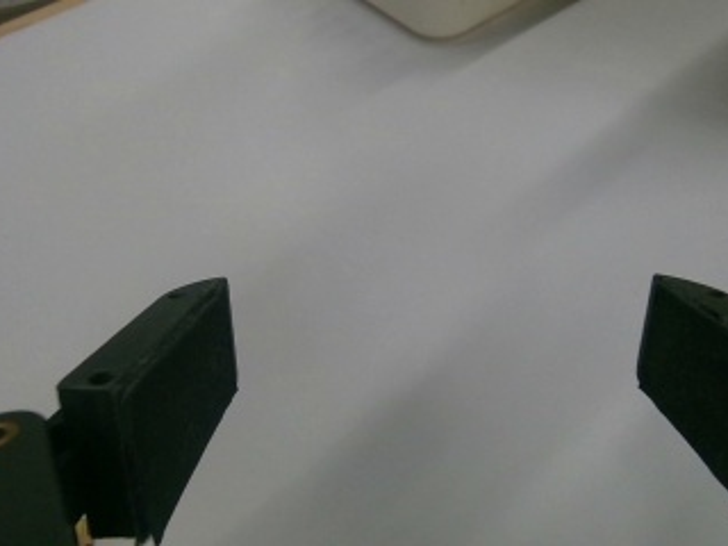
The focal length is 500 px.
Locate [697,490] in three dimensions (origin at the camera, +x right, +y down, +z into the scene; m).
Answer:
(0.092, 0.060, 0.131)

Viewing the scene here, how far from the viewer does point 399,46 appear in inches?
10.21

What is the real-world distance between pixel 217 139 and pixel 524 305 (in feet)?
0.527

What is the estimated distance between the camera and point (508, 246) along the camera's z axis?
18.2 centimetres

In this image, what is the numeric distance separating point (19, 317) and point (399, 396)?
5.91 inches

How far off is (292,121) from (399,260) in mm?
97

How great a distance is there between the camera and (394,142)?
220 millimetres

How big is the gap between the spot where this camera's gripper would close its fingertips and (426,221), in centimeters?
8.6

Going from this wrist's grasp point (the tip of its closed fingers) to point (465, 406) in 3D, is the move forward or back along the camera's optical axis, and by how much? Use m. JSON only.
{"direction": "forward", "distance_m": 0.039}

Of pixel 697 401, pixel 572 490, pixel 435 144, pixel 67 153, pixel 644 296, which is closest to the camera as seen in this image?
pixel 697 401

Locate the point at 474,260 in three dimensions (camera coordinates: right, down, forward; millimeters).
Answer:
(41, -5, 181)

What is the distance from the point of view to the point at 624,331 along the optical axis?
15.8 centimetres

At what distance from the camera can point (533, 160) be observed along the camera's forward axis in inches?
8.04

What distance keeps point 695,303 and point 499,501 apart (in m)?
0.083

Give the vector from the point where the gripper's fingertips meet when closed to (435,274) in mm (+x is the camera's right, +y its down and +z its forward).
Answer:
(12, -7, 67)

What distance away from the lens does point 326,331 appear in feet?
0.568

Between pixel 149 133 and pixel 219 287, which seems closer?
pixel 219 287

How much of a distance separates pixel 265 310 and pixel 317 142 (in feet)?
0.288

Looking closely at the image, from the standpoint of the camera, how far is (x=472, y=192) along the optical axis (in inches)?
7.83

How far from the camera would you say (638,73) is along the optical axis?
0.226 m

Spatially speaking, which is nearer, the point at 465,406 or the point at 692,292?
the point at 692,292

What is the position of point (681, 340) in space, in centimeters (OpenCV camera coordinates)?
(5.6, 1.2, 8.4)

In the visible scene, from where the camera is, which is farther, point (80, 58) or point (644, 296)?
point (80, 58)

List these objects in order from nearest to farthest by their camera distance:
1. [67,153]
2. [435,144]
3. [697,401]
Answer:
[697,401]
[435,144]
[67,153]

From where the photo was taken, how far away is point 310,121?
0.235 m

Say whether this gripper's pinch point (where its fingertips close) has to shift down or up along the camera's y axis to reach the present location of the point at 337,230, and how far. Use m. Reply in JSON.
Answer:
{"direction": "up", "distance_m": 0.024}

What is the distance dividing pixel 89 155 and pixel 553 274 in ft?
0.718
